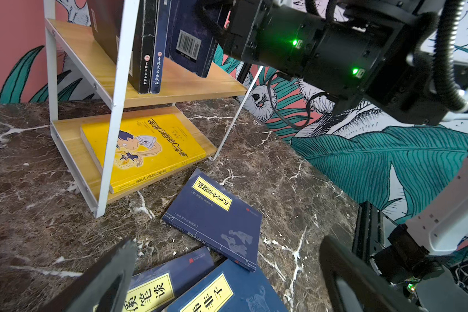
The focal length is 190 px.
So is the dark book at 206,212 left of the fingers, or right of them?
left

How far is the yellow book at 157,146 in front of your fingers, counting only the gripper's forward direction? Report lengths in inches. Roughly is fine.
12 inches

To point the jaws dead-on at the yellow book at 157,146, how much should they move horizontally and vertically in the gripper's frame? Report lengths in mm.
141 millimeters left / 106 millimeters down

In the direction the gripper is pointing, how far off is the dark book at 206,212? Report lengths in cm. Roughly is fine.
22 centimeters

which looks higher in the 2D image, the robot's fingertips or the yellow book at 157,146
the yellow book at 157,146

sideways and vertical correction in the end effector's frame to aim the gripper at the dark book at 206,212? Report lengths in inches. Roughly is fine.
1 inch left / 8 inches down

